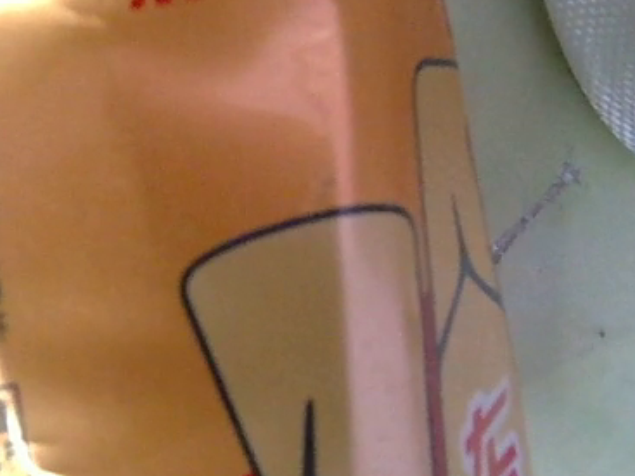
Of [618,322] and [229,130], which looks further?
[618,322]

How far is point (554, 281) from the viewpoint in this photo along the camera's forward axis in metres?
0.113

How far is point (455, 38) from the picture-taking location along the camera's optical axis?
10.4 cm

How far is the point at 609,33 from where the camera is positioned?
0.096 m

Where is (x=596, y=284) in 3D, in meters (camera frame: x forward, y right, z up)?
(0.116, 0.045, -0.008)

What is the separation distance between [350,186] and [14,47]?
25 millimetres

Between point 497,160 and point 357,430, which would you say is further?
point 497,160

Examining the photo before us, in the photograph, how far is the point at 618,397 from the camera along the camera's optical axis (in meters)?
0.119

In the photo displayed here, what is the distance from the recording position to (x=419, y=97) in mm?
55

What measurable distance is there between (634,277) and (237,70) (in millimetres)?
93

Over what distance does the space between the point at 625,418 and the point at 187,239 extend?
10.2cm

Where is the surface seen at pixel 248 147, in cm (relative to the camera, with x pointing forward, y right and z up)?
(4.6, -0.5, 0.6)

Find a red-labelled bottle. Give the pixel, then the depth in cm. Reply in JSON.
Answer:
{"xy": [161, 269], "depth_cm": 4.4}

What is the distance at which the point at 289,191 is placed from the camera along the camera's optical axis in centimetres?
4.7

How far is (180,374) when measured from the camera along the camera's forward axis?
44 millimetres

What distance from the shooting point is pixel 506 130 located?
10.8 centimetres
